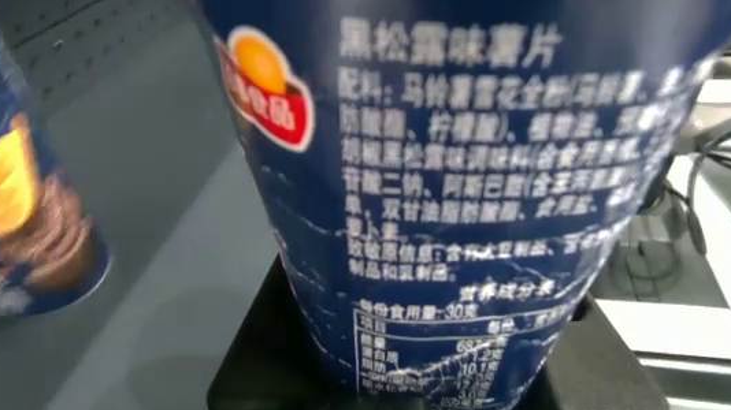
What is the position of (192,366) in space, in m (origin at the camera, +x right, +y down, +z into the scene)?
(-0.085, 0.080, 0.221)

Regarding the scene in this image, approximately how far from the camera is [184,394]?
0.210 m

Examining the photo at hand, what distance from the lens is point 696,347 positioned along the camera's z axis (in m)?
0.359

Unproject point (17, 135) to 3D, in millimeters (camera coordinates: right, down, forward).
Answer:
(-135, -27, 174)

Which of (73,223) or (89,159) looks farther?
(89,159)

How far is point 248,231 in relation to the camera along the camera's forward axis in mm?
294

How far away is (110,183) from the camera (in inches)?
12.02

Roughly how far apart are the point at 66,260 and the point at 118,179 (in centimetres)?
11.2

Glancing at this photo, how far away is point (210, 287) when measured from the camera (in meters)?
0.257

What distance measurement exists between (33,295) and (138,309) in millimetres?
48

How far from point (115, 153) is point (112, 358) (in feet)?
0.553

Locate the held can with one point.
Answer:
[456,189]

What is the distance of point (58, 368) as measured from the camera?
0.211 meters

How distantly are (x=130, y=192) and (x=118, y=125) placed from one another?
0.266 ft

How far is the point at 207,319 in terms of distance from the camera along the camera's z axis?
0.793 ft

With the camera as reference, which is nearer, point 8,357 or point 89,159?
point 8,357

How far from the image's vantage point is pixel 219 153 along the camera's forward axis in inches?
13.67

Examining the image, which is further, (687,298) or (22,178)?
(687,298)
